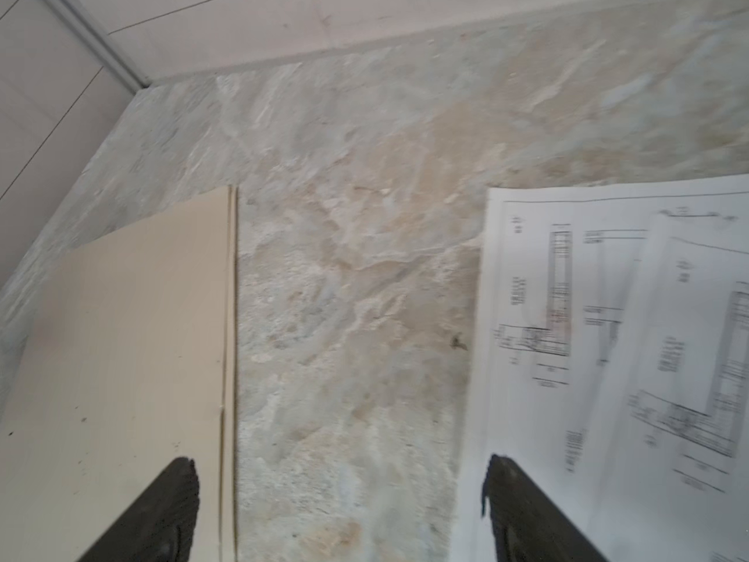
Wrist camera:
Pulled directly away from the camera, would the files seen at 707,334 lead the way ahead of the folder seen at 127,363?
No

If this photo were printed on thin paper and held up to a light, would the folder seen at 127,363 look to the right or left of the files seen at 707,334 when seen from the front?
Left

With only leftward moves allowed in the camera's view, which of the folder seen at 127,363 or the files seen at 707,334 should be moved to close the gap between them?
The files

